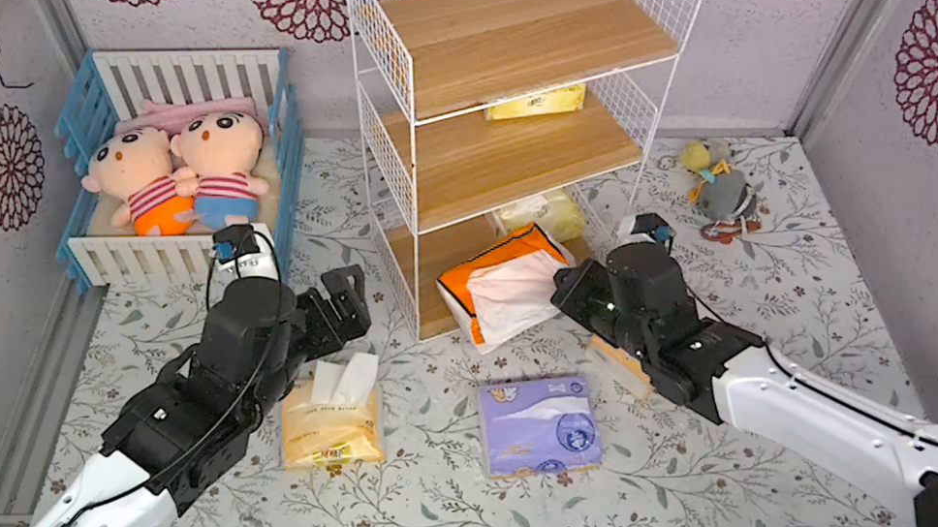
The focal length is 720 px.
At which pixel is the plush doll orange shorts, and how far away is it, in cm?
(137, 169), 102.0 cm
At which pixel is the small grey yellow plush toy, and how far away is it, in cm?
(722, 194), 108.6 cm
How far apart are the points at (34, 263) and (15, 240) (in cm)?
3.9
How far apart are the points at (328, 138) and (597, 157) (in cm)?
53.5
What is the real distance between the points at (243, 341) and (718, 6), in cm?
91.1
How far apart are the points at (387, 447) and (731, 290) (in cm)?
54.5
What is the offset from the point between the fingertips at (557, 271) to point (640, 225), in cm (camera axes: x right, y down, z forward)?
7.8, -5.9, -8.2
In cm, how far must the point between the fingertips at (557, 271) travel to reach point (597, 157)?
14.7
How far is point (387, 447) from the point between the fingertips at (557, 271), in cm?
30.2
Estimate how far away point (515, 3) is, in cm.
80.5
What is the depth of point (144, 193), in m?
1.01
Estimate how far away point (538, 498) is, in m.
0.86
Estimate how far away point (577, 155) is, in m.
0.87
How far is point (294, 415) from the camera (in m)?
0.87
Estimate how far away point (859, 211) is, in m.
1.12
